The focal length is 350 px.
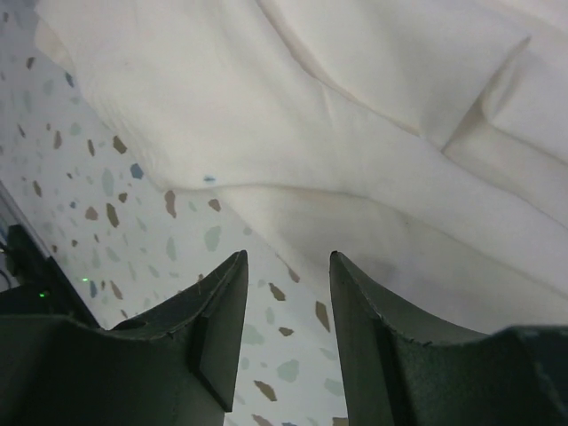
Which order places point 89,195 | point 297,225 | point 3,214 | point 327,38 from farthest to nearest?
point 3,214 > point 89,195 > point 297,225 > point 327,38

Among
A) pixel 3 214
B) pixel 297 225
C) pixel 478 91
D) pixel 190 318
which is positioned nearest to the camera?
pixel 190 318

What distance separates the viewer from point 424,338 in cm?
6.2

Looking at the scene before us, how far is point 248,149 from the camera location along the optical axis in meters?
0.183

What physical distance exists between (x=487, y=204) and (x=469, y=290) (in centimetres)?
3.8

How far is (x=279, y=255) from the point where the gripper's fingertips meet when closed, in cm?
5.0

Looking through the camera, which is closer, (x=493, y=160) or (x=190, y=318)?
(x=190, y=318)

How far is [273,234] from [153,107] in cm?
10.3

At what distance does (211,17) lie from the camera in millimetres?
187

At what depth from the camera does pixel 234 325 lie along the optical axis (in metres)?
0.117

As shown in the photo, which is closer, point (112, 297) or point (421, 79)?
point (421, 79)

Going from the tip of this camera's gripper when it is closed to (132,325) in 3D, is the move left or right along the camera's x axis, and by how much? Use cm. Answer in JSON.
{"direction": "left", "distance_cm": 3.2}

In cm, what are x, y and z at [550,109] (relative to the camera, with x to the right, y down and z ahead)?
(8.9, -3.7, 11.8)

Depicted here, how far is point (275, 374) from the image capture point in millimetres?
224

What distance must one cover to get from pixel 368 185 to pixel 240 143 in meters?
0.071

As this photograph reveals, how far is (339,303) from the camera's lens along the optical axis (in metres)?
0.124

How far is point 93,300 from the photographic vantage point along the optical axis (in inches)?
13.59

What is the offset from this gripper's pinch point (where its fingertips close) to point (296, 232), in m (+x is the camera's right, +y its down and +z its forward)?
(0.004, -0.010, 0.040)

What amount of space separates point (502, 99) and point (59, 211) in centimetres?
37.7

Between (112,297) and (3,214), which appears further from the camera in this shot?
(3,214)

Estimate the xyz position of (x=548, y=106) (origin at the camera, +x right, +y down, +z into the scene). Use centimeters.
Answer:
(8.8, -3.8, 11.8)

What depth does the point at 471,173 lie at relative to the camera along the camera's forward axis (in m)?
0.136

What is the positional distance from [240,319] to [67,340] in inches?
3.78

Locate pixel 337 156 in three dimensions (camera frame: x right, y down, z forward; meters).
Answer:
(0.022, -0.029, 0.165)

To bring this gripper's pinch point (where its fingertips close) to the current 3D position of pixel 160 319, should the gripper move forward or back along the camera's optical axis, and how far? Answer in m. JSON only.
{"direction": "back", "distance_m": 0.072}

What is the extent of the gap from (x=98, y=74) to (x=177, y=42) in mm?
65

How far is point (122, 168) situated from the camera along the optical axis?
26.6 cm
